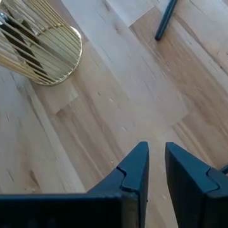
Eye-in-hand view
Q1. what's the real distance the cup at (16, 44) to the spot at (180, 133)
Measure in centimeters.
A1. 16.5 centimeters.

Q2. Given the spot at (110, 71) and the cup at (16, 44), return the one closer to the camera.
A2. The cup at (16, 44).

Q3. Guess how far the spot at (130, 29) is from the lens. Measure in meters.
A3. 0.227 meters.

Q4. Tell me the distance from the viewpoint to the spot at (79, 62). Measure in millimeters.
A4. 243 millimeters.

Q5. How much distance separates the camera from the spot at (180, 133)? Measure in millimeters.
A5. 186 millimeters.

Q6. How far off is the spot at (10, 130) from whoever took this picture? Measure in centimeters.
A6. 25.9 centimeters.

